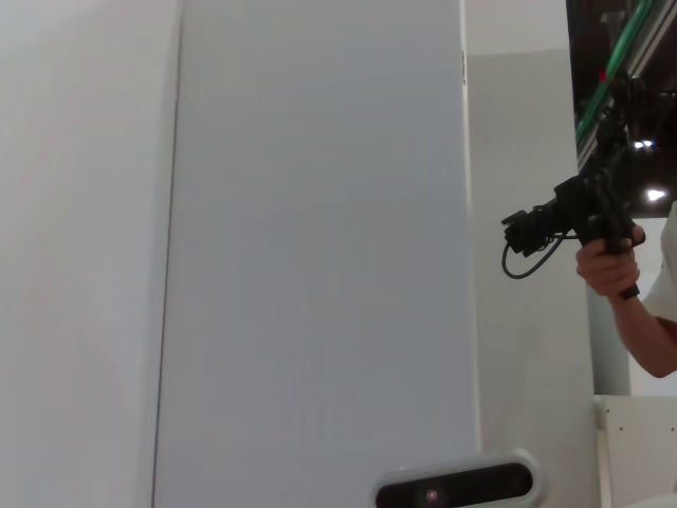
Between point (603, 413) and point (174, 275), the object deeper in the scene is point (603, 413).
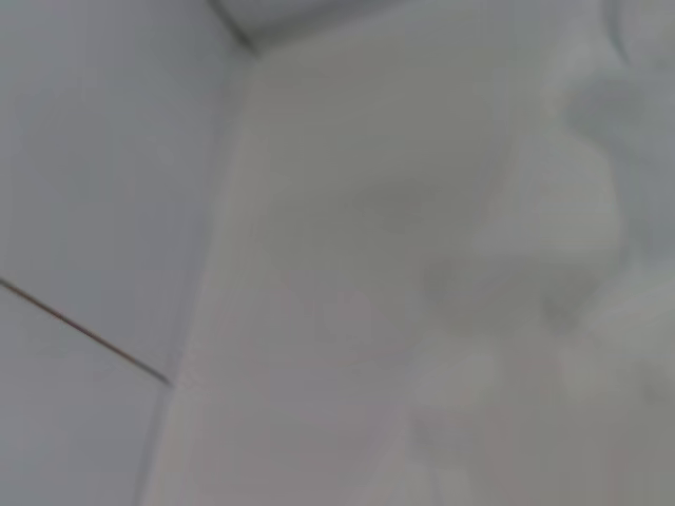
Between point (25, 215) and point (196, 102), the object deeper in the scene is point (196, 102).
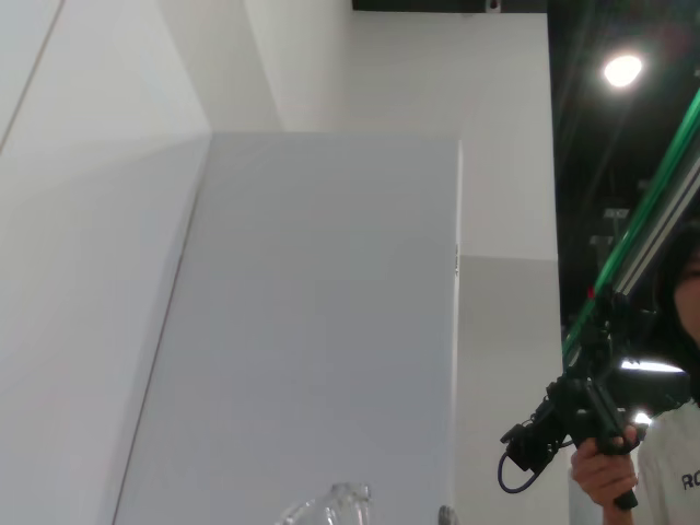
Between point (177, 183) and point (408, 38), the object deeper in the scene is point (408, 38).
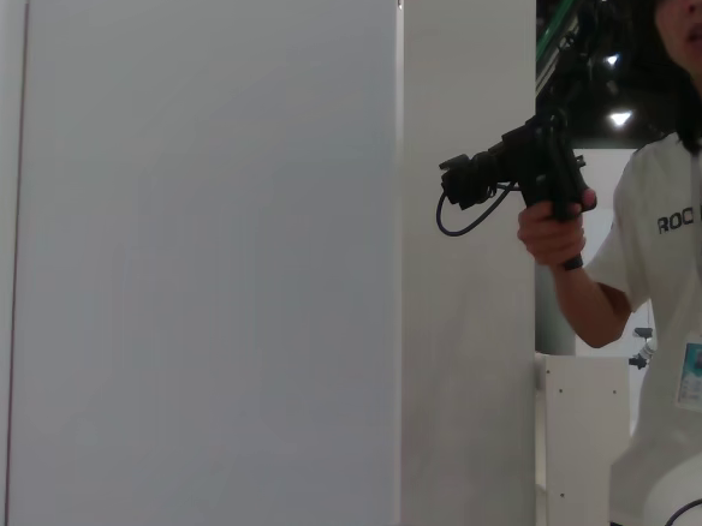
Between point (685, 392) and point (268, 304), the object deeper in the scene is point (685, 392).
